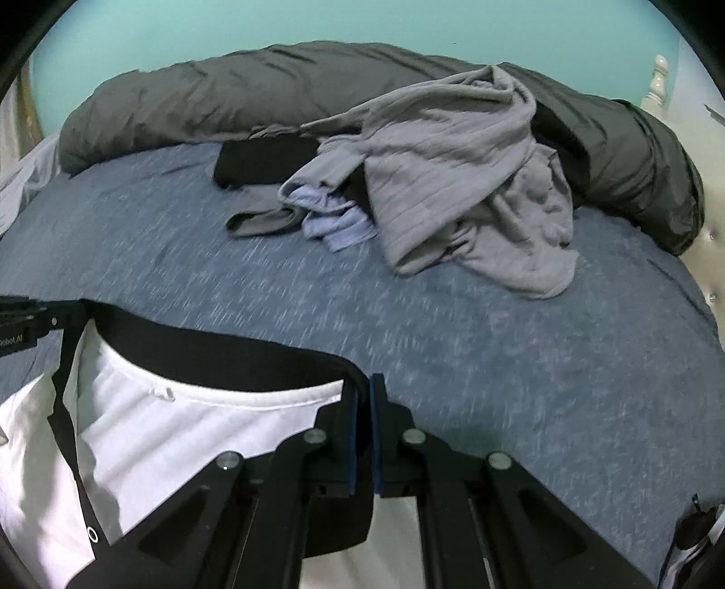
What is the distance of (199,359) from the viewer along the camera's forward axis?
16.2 centimetres

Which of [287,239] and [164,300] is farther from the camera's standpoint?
[287,239]

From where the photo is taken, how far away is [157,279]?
224 mm

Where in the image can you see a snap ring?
[92,534]

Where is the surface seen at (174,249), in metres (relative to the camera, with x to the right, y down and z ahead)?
(-0.206, -0.068, 0.249)

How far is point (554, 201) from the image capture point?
280 millimetres

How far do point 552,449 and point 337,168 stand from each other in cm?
34.8

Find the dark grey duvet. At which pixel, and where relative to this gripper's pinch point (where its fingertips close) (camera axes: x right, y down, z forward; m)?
(226, 99), offset (-0.250, -0.424, 0.224)

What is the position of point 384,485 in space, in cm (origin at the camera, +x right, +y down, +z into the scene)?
(0.6, 4.6, 6.4)

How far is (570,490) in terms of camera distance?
0.437 ft

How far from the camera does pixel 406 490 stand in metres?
0.066

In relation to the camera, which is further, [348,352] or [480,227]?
[480,227]

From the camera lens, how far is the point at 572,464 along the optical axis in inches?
5.75

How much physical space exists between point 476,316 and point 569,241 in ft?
0.723

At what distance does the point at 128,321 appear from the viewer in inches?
6.98

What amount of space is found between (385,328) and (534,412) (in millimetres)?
136

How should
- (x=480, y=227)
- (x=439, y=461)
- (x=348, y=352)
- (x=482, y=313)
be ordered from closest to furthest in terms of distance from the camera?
(x=439, y=461), (x=348, y=352), (x=482, y=313), (x=480, y=227)

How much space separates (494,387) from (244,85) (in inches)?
23.30

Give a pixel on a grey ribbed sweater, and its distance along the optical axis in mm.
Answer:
[453,172], 231 mm

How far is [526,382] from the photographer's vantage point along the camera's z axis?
19.0 centimetres

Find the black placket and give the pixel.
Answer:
(68, 430)

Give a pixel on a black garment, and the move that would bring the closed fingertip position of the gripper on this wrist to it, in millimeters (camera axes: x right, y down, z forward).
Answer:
(268,158), offset (-133, -250, 202)
